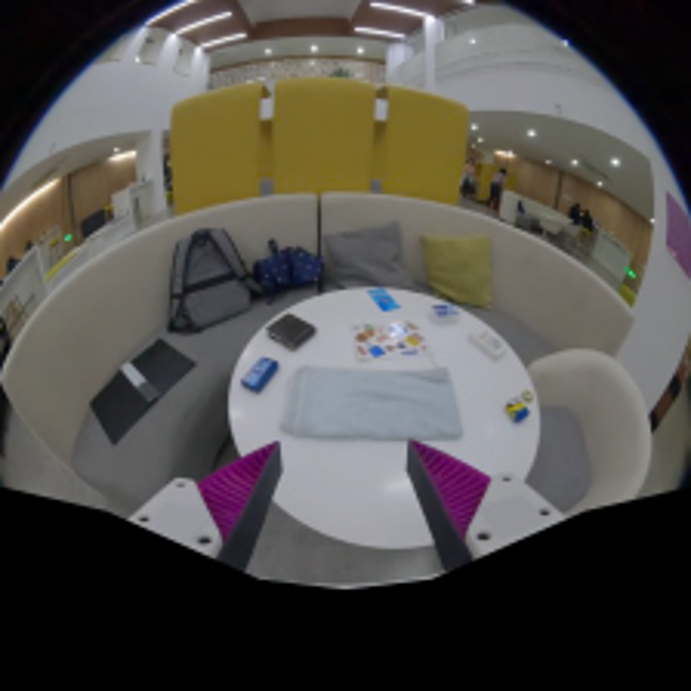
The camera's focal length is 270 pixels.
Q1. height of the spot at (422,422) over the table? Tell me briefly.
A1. Measured up from the table, the spot at (422,422) is at 17 millimetres.

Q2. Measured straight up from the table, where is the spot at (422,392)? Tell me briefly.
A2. Relative to the table, the height of the spot at (422,392) is 17 millimetres.

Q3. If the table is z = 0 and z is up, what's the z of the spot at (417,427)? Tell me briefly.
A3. The spot at (417,427) is 16 millimetres above the table.

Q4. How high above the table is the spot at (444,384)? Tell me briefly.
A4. Relative to the table, the height of the spot at (444,384) is 17 millimetres.

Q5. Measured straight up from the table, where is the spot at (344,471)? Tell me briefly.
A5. Measured up from the table, the spot at (344,471) is at 0 millimetres.

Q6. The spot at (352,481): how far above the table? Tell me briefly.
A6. Measured up from the table, the spot at (352,481) is at 0 millimetres.

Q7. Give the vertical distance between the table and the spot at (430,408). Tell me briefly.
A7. Relative to the table, the height of the spot at (430,408) is 17 millimetres.

